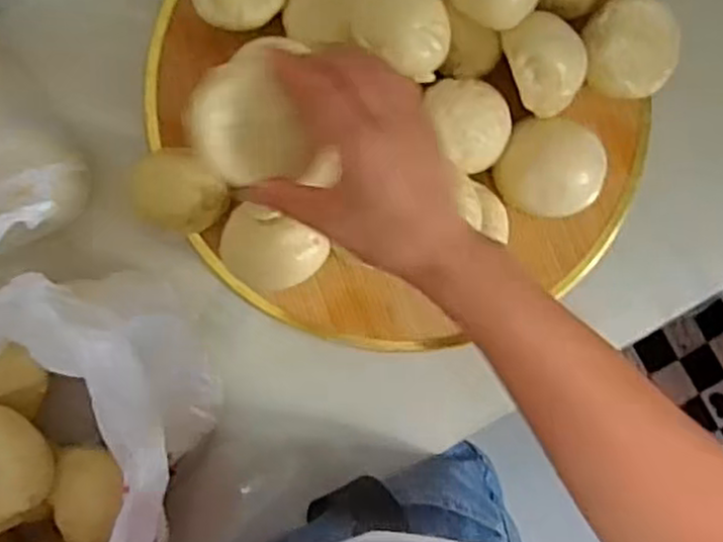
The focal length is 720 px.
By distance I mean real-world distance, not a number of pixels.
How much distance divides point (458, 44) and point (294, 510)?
0.400 metres

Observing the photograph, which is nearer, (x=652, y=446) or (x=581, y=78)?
(x=652, y=446)

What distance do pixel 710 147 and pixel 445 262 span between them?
38.7cm

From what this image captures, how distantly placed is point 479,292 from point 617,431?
0.098 meters

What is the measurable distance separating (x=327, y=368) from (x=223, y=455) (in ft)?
0.359

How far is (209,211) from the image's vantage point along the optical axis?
1.790 feet

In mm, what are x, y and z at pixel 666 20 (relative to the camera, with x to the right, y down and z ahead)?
(236, -195, 558)

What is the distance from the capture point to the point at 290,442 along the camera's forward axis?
62.1 centimetres

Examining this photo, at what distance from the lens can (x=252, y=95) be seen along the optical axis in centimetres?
41.3

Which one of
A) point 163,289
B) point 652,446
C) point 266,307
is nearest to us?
point 652,446

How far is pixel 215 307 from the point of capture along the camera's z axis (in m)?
0.588

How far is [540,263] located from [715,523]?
257mm

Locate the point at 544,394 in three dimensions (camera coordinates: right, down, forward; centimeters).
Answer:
(9.5, 6.4, 39.7)

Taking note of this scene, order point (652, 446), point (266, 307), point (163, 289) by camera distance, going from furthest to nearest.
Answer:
1. point (266, 307)
2. point (163, 289)
3. point (652, 446)

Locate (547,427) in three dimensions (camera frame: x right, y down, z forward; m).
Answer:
(0.097, 0.081, 0.399)

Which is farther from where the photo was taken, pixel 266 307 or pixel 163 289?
pixel 266 307

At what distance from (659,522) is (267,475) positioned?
1.069 ft

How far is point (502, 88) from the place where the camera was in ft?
1.820

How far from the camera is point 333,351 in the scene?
62.7cm

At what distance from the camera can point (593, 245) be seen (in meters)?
0.598

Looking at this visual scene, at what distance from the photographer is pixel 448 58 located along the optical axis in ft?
1.815

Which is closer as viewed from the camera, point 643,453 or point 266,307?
point 643,453

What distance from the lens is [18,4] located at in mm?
534
